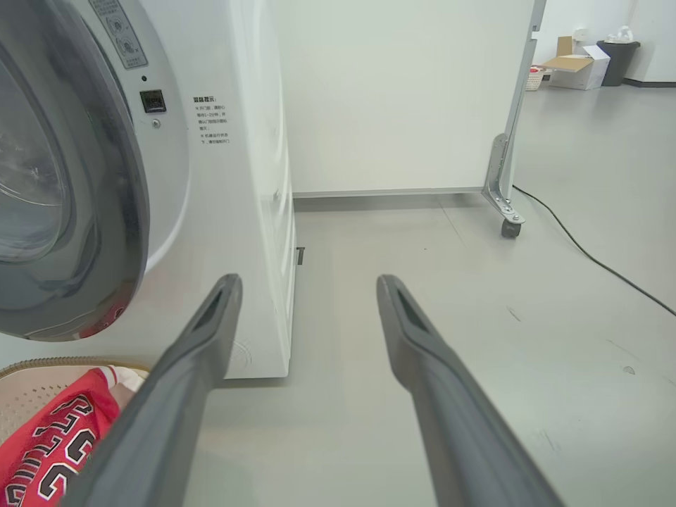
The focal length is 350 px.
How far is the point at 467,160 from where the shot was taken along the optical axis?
0.994 m

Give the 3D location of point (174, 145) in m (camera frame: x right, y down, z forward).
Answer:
(-0.167, -0.111, 0.344)

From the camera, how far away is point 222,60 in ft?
0.992

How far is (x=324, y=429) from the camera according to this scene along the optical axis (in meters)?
0.493

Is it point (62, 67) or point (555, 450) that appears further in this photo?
point (555, 450)

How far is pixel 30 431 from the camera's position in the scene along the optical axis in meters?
0.329

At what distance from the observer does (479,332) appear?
0.665 metres

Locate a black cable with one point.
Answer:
(620,275)

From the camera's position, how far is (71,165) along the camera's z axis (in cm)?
26.1

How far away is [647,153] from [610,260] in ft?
3.034

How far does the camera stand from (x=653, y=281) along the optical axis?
2.577 feet

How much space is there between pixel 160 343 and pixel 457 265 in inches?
26.27

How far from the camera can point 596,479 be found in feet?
1.441

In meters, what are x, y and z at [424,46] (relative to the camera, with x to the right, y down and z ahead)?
(0.191, -0.464, 0.835)

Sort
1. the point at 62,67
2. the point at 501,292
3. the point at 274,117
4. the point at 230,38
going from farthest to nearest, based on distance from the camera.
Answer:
1. the point at 501,292
2. the point at 274,117
3. the point at 230,38
4. the point at 62,67

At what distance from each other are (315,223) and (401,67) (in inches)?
17.59

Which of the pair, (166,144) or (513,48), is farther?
(513,48)

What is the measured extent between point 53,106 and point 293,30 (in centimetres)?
69.0
